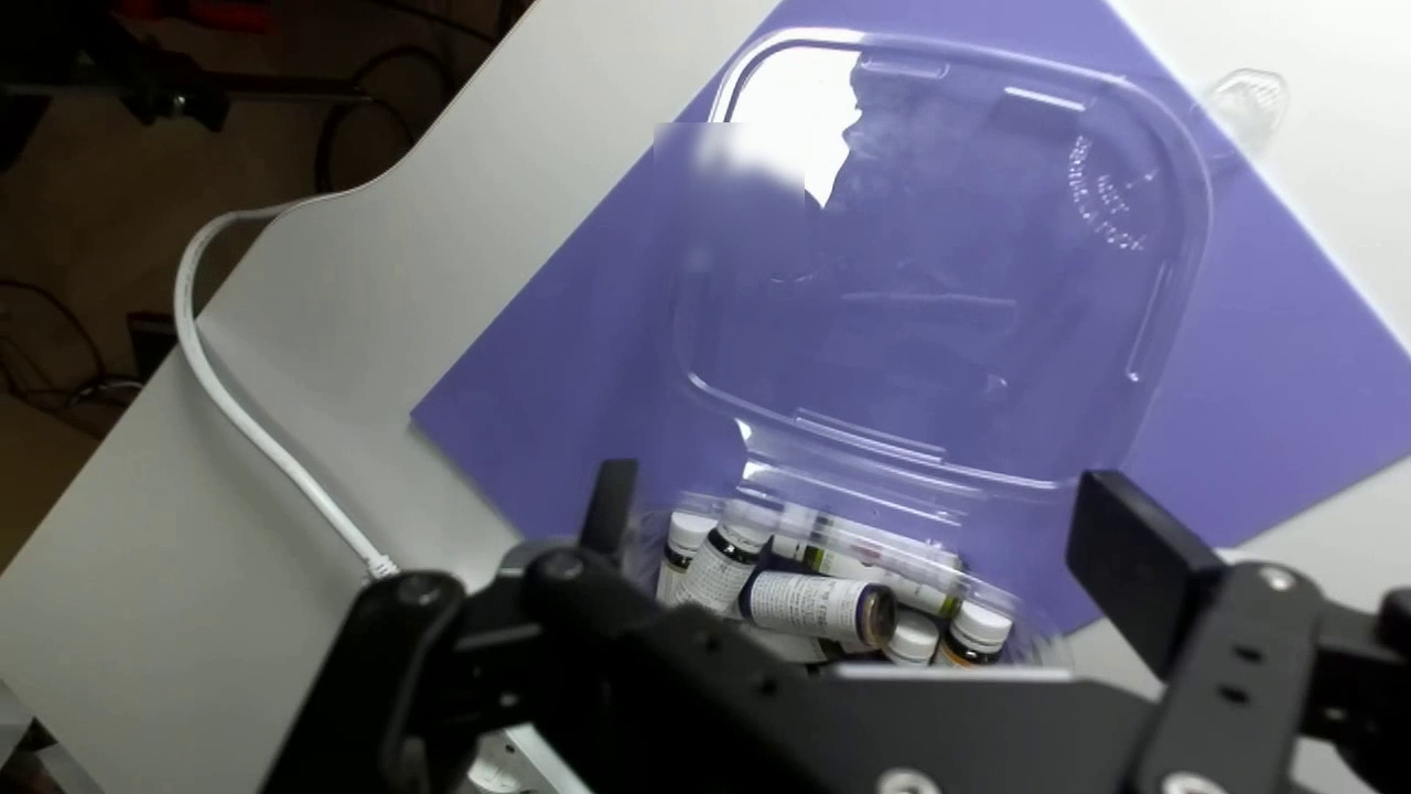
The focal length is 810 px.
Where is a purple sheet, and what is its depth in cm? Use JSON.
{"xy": [1271, 426], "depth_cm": 29.1}
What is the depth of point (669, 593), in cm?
36.1
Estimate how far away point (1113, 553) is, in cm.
14.5
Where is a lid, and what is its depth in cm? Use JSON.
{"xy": [982, 626], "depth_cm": 32.7}
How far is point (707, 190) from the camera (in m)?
0.321
